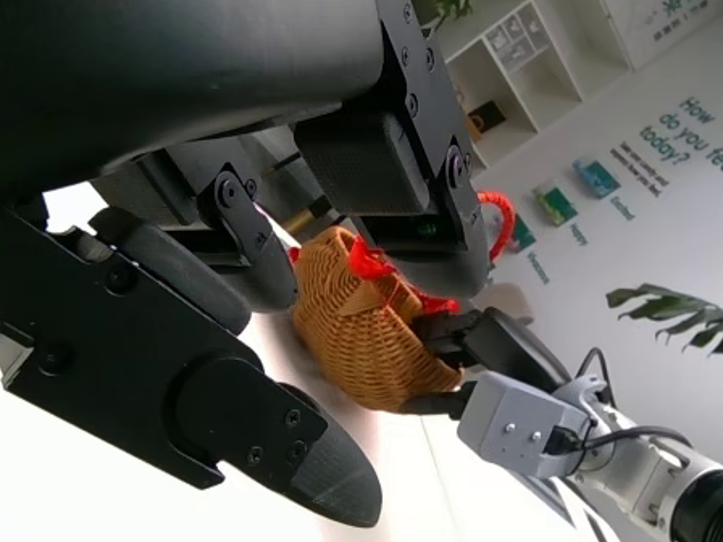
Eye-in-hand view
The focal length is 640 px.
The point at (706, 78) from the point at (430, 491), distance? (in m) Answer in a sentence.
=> The Euclidean distance from the point at (706, 78) to the point at (430, 491) measures 3.6 m.
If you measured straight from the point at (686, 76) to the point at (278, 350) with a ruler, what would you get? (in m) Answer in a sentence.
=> Going straight from the point at (686, 76) to the point at (278, 350) covers 3.7 m.
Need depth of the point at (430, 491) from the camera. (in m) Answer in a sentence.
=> The camera sees the point at (430, 491) at a depth of 0.6 m.
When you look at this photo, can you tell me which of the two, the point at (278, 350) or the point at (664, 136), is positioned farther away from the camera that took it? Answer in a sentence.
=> Comparing the point at (278, 350) with the point at (664, 136), the object at greater depth is the point at (664, 136).
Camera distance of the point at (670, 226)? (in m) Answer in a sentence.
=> Along the camera's viewing axis, the point at (670, 226) is 3.1 m out.
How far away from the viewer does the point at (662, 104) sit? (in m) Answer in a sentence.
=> Seen from the camera, the point at (662, 104) lies at a depth of 3.5 m.
